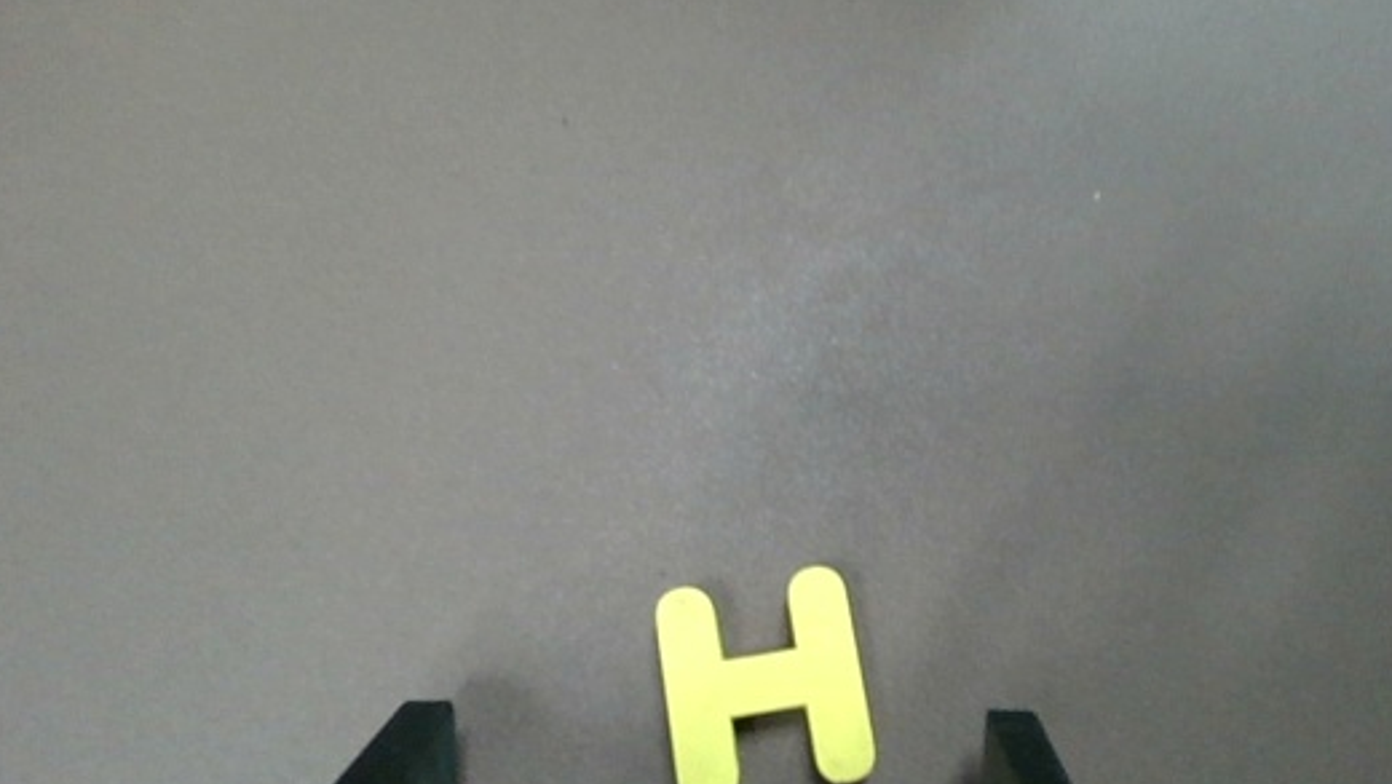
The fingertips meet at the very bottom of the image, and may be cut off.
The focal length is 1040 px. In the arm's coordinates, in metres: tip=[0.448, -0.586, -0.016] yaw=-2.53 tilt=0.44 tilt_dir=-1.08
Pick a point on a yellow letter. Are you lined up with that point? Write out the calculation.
Yellow letter: at (815, 675)
Spot straight below the gripper: (719, 772)
Gap right in the picture ≈ 0.015 m
Gap up in the picture ≈ 0.014 m
Picture right, in the arm's axes = (cos(yaw), sin(yaw)) = (cos(-2.53), sin(-2.53)) = (-0.819, -0.574)
Picture up, in the arm's axes = (-sin(yaw), cos(yaw)) = (0.574, -0.819)
Move = gap right · picture right + gap up · picture up = 0.015 · (-0.819, -0.574) + 0.014 · (0.574, -0.819) = (-0.004, -0.020) m
Goal = tip + move = (0.448, -0.586) + (-0.004, -0.020) = (0.444, -0.606) m
Length of the move = √((-0.004)² + (-0.020)²) = 0.02040 m
Lined up (within 0.02 m)? 0.02040 ≥ 0.02, so no
